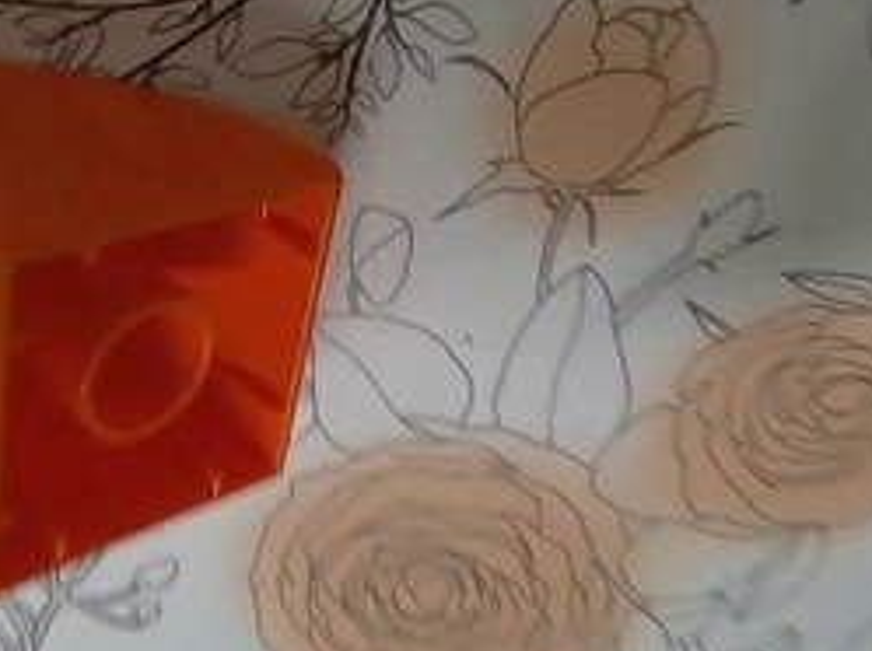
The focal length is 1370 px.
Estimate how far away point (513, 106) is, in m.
0.116
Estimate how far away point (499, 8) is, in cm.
11.2
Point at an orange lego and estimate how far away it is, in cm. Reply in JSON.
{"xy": [71, 264], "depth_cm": 9.5}
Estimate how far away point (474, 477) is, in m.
0.135
